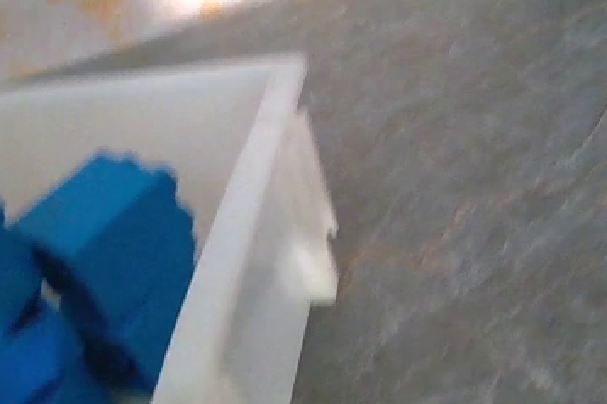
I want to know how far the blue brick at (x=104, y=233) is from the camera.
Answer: 18.2 cm
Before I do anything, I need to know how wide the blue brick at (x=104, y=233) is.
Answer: 4.4 cm
